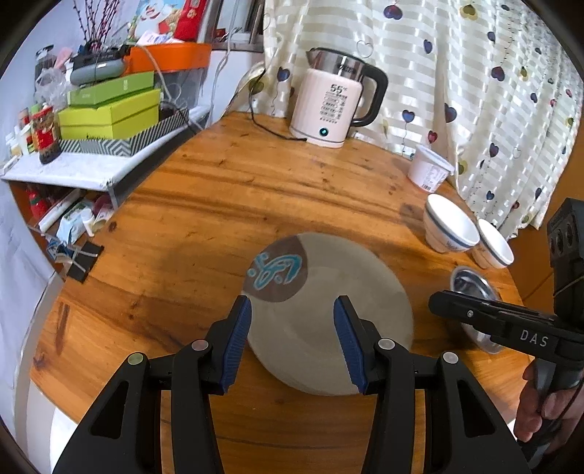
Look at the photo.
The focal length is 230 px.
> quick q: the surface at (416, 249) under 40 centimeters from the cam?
Yes
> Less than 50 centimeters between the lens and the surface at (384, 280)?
Yes
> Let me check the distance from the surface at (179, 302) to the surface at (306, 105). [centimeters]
47.5 centimeters
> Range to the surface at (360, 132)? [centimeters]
61.4 centimeters
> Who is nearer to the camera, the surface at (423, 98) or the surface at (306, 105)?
The surface at (306, 105)
